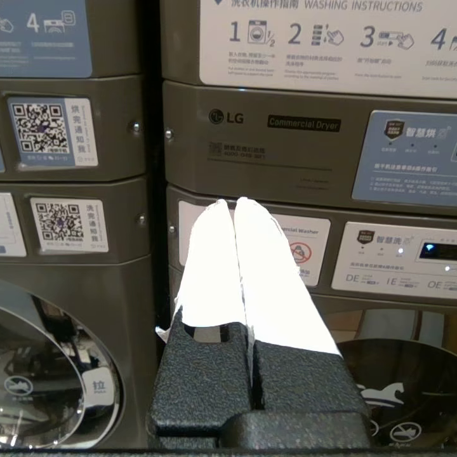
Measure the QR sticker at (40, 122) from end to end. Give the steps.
Physical span ~ 6.2 cm
Endpoints: (40, 103), (40, 153)
Span in the image = 153 - 103 = 50 px
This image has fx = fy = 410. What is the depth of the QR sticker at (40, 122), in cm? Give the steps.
Depth = focal length * physical span / span in the image = 410 * 6.2 / 50 = 50.8 cm
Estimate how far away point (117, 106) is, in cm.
49.3
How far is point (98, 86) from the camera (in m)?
0.47
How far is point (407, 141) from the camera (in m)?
0.43
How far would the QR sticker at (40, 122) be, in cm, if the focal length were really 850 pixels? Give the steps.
Depth = focal length * physical span / span in the image = 850 * 6.2 / 50 = 105.4 cm
